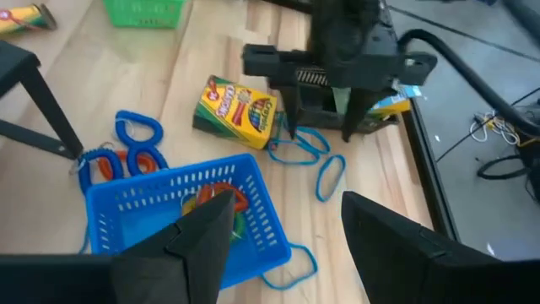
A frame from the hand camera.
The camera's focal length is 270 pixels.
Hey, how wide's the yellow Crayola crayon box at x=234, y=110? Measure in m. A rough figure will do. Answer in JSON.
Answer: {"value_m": 0.09}
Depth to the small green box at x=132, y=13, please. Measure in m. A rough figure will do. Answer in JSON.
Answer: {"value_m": 0.38}
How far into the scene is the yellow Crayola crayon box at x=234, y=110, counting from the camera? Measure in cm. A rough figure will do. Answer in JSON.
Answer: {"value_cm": 35}
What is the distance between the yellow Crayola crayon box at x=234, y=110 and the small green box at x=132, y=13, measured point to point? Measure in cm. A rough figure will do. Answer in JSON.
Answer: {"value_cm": 21}
